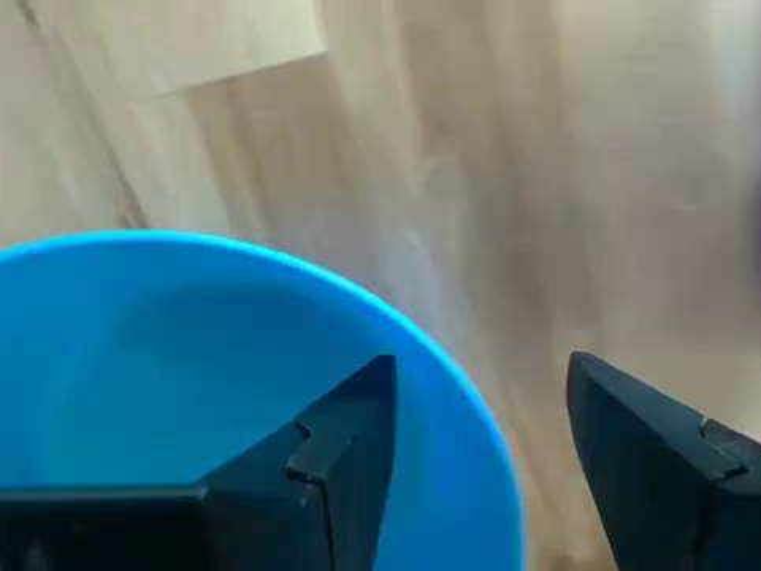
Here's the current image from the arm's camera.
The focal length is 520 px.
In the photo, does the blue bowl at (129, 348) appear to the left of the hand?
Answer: yes
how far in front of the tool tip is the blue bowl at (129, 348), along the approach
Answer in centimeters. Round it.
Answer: The blue bowl at (129, 348): 1 cm.
